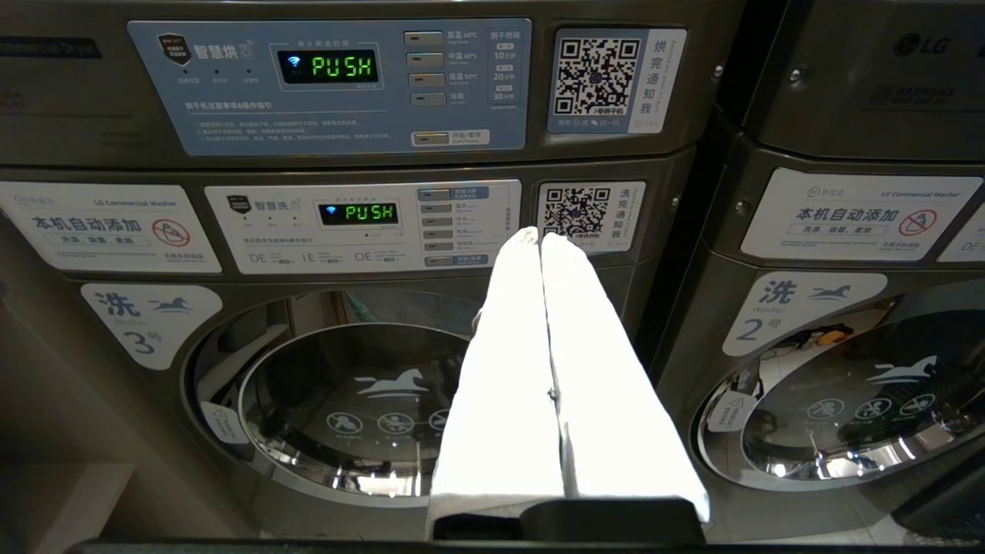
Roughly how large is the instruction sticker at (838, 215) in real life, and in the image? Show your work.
Actual span ≈ 19.7 cm
Endpoints: (755, 212), (950, 221)
Apparent span = √((950 − 755)² + (221 − 212)²) = 195 px
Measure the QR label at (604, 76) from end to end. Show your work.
Actual span ≈ 6.3 cm
Endpoints: (556, 75), (633, 77)
Apparent span = √((633 − 556)² + (77 − 75)²) = 77 px
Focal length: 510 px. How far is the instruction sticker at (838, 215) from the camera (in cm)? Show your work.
Depth = focal length × actual span / apparent span = 510 × 19.7 / 195 = 51.5 cm
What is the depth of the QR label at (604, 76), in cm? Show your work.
Depth = focal length × actual span / apparent span = 510 × 6.3 / 77 = 41.7 cm
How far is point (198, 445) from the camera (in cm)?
81.2
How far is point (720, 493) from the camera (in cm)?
96.2
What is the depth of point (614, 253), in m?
0.55
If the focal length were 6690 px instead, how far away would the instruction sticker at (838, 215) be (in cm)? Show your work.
Depth = focal length × actual span / apparent span = 6690 × 19.7 / 195 = 675.9 cm
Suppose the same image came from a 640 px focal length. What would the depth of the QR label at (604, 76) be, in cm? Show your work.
Depth = focal length × actual span / apparent span = 640 × 6.3 / 77 = 52.4 cm
